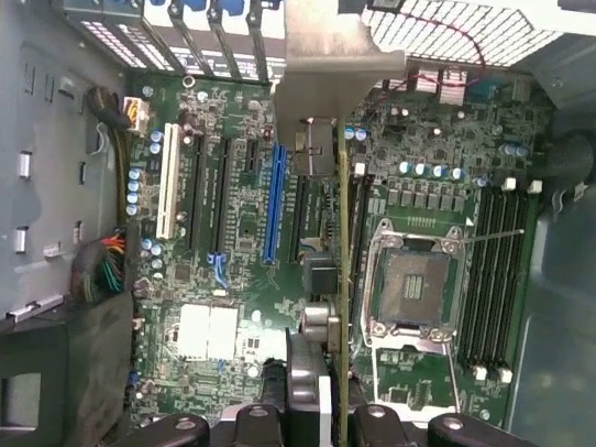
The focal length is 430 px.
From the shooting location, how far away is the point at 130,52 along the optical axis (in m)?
0.28

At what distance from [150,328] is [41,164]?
161 millimetres

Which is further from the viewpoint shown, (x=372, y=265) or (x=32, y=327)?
(x=372, y=265)

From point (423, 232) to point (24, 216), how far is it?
0.27 m

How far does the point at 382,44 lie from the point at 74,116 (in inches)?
7.79

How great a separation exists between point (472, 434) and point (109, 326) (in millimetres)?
244

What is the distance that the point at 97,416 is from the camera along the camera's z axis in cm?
26.8

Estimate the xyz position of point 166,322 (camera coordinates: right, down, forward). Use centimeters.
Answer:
(-10.5, 7.9, 33.9)

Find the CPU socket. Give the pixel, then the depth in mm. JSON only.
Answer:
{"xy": [408, 283], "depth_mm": 343}

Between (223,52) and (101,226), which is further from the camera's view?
(101,226)

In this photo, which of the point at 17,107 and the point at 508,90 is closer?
the point at 17,107

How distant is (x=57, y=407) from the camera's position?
0.22m

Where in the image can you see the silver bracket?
(320, 78)

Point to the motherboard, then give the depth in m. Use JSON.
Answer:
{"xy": [211, 305], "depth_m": 0.337}

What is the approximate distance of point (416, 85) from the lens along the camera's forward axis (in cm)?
31.2

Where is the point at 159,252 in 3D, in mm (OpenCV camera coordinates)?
(-108, 23, 335)

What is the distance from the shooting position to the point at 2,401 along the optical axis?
208 millimetres

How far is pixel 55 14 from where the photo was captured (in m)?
0.23

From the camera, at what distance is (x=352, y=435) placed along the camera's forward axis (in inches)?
4.15

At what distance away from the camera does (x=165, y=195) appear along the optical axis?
1.057 feet
